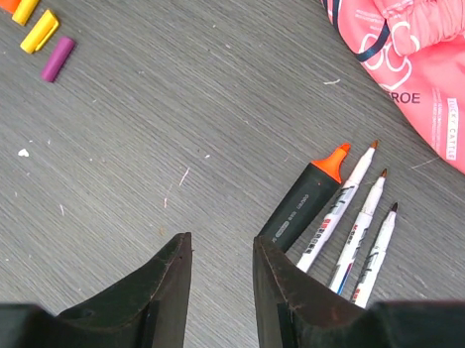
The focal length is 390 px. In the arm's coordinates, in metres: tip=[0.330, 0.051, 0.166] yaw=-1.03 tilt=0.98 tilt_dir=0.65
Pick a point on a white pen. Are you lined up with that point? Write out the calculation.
White pen: at (329, 222)
Where the gripper would land if it went straight down: (256, 238)
Offset right in the picture ≈ 0.055 m
Offset up in the picture ≈ 0.011 m
Picture right, in the arm's axes = (cos(yaw), sin(yaw)) = (cos(-1.03), sin(-1.03)) = (0.515, -0.857)
Picture up, in the arm's axes = (-sin(yaw), cos(yaw)) = (0.857, 0.515)
Move = offset right × picture right + offset up × picture up = 0.055 × (0.515, -0.857) + 0.011 × (0.857, 0.515) = (0.038, -0.041) m
New position = tip + move = (0.330, 0.051) + (0.038, -0.041) = (0.368, 0.010) m
Distance to move = √(0.038² + (-0.041)²) = 0.056 m
Lined up (within 0.02 m)? 0.056 ≥ 0.02, so no
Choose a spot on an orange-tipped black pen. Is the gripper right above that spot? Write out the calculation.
Orange-tipped black pen: at (314, 187)
Where the gripper would land if it went straight down: (256, 238)
Offset right in the picture ≈ 0.044 m
Offset up in the picture ≈ 0.037 m
Picture right, in the arm's axes = (cos(yaw), sin(yaw)) = (cos(-1.03), sin(-1.03)) = (0.515, -0.857)
Picture up, in the arm's axes = (-sin(yaw), cos(yaw)) = (0.857, 0.515)
Move = offset right × picture right + offset up × picture up = 0.044 × (0.515, -0.857) + 0.037 × (0.857, 0.515) = (0.054, -0.019) m
New position = tip + move = (0.330, 0.051) + (0.054, -0.019) = (0.384, 0.032) m
Distance to move = √(0.054² + (-0.019)²) = 0.057 m
Lined up (within 0.02 m)? 0.057 ≥ 0.02, so no
